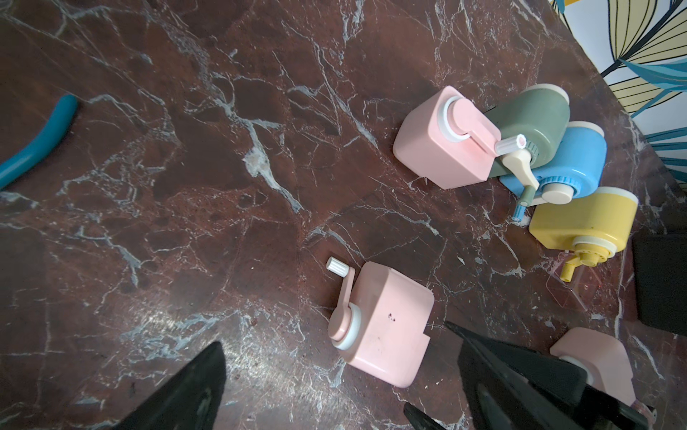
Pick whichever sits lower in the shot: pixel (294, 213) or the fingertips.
In the shot, the fingertips appear lower than pixel (294, 213).
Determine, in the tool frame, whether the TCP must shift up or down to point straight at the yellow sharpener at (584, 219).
Move the gripper down.
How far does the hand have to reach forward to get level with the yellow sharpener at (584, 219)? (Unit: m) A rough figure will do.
Approx. 0.18 m.
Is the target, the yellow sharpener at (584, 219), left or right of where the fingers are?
Confirmed: right.
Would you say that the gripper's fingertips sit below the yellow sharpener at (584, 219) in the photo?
Yes.
